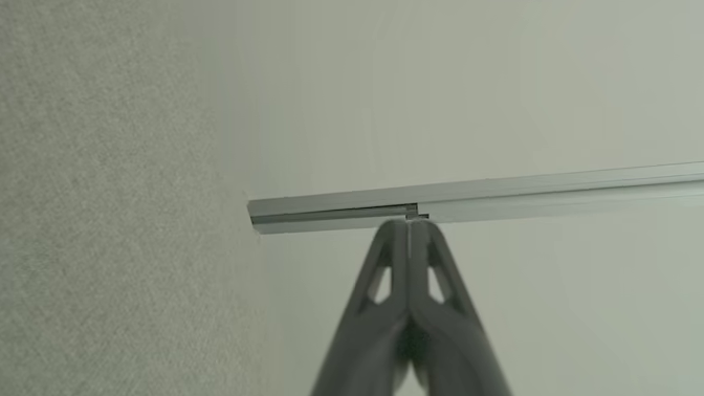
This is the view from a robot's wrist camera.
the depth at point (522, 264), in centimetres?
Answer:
65.8
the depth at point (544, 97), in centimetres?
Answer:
54.8
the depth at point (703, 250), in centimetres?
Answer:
60.9
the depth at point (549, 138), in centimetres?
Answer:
56.9
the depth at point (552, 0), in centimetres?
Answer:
50.9
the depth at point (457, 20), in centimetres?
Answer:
53.1
